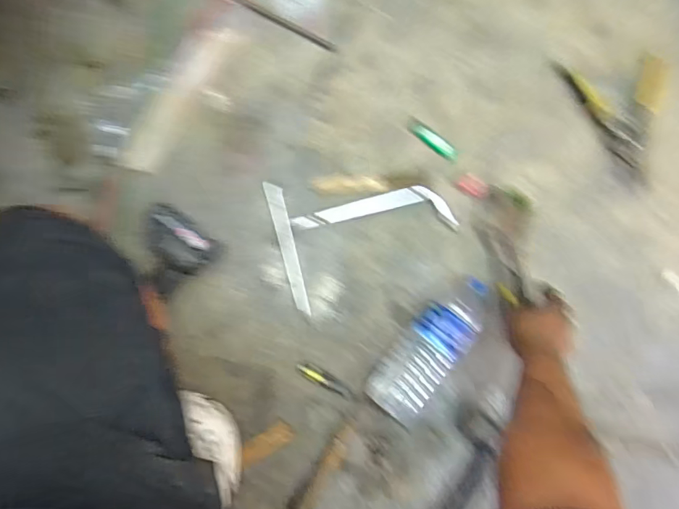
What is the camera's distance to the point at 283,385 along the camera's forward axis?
75.7cm

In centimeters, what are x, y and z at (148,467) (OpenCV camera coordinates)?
(-16.8, 18.7, 39.8)

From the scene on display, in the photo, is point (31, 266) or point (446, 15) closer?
point (31, 266)

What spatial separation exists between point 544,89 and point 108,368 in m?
0.805

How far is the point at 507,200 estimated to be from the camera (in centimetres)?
81.8

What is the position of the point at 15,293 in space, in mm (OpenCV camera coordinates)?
(-299, 36, 410)

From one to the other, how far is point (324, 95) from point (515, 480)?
0.617m

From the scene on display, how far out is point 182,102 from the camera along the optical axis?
750mm

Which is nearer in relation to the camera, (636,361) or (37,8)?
(37,8)

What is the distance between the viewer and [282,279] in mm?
767

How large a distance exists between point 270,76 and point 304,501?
2.311 feet

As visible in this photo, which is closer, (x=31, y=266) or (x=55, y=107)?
(x=31, y=266)

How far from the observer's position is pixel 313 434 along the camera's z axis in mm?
762

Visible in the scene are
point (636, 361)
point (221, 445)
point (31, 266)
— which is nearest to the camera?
point (31, 266)

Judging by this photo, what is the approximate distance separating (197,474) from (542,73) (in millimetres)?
807

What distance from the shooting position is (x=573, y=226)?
0.879 meters

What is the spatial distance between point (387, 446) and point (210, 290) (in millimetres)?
394

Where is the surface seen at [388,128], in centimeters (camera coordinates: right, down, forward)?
(8.1, -21.4, 79.7)

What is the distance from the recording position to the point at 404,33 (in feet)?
2.613

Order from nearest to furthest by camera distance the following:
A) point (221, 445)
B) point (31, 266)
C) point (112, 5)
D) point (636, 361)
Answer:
1. point (31, 266)
2. point (221, 445)
3. point (112, 5)
4. point (636, 361)

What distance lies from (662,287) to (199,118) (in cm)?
85.7

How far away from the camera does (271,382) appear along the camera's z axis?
29.74 inches

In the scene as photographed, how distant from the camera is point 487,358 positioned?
78.3 centimetres
